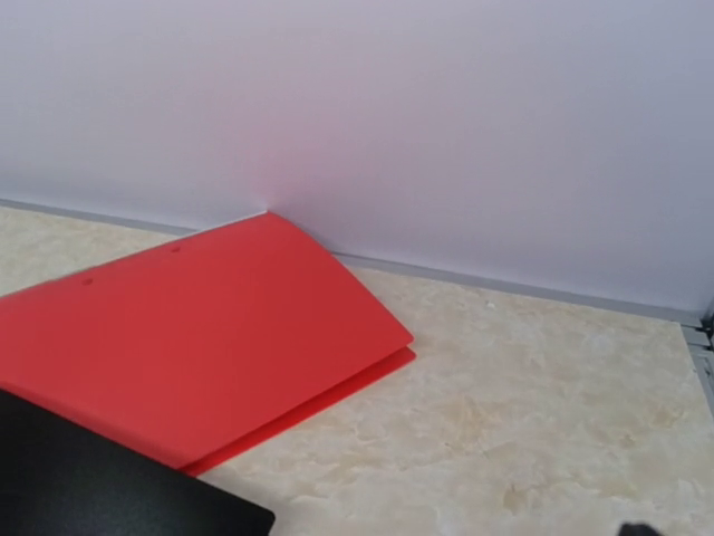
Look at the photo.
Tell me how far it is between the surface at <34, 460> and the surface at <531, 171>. 18.4 in.
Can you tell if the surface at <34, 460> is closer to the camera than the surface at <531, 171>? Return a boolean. True
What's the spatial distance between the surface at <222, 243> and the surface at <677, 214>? 17.4 in.
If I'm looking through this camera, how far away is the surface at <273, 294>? 18.9 in.
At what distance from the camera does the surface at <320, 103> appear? 20.5 in.
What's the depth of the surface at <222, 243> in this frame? 20.8 in.
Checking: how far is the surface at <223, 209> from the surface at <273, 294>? 6.7 in.
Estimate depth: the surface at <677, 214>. 20.1 in.
